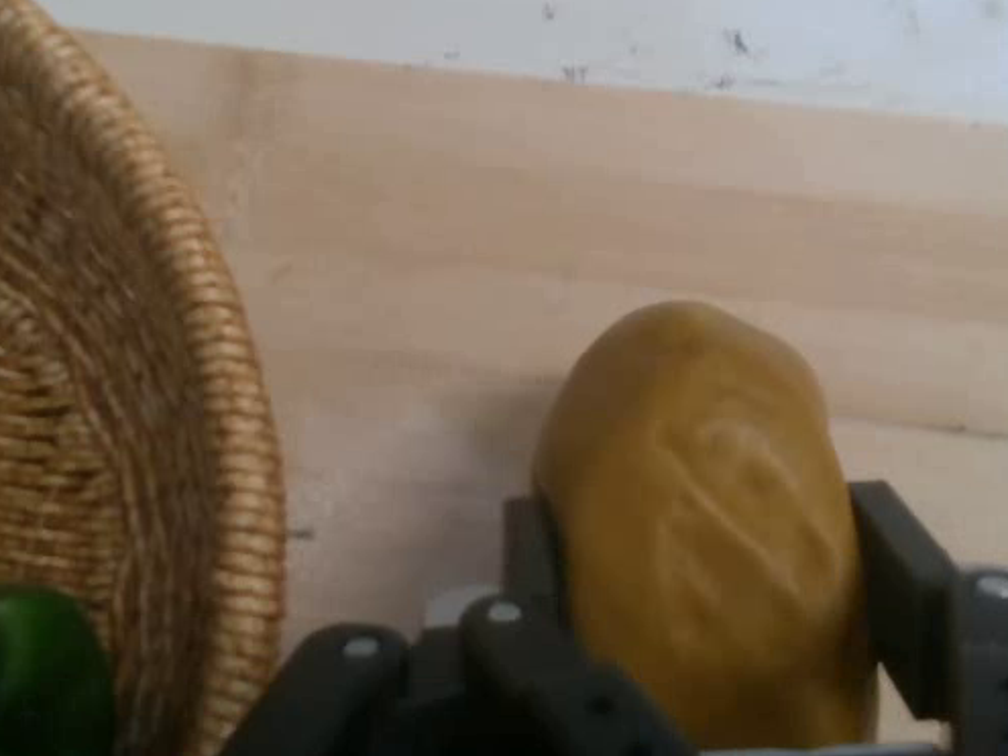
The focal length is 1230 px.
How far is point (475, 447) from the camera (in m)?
0.260
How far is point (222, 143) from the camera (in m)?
0.281
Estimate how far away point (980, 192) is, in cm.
27.8
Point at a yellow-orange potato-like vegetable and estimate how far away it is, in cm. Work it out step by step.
Pixel: (687, 465)
Edge pixels: (567, 571), (848, 499)
Span in pixels = √((848 - 567)² + (571 - 499)²) = 290 px
True span ≈ 3.9 cm
Depth = focal length × true span / span in pixels = 1230 × 3.9 / 290 = 16.5 cm
